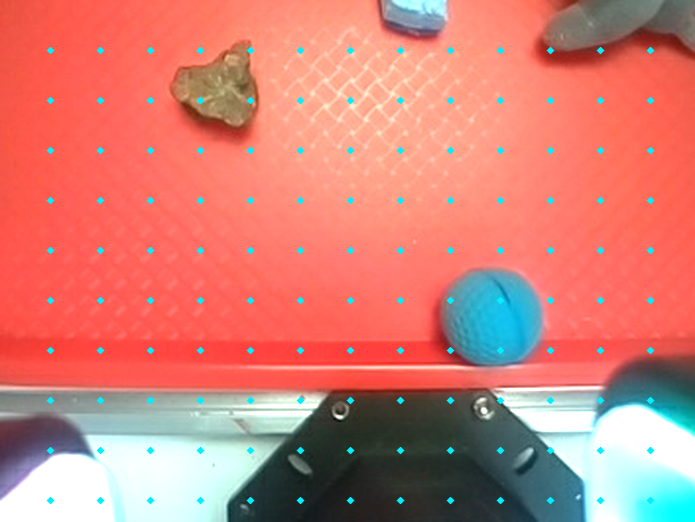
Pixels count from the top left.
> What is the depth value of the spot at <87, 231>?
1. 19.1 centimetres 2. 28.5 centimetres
2
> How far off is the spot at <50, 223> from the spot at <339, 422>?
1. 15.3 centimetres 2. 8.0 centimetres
1
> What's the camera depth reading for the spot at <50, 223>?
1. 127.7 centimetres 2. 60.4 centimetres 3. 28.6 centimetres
3
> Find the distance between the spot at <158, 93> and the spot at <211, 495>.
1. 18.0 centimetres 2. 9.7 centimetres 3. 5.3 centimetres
1
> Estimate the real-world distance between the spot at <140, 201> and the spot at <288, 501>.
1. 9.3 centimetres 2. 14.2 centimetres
2
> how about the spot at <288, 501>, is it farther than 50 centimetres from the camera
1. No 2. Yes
1
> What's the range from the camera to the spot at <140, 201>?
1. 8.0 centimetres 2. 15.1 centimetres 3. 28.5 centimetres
3
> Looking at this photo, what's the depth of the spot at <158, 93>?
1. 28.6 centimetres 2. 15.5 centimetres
1
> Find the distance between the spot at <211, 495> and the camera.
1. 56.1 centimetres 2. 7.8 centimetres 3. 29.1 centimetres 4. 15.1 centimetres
3
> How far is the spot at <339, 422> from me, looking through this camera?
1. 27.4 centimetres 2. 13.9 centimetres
1
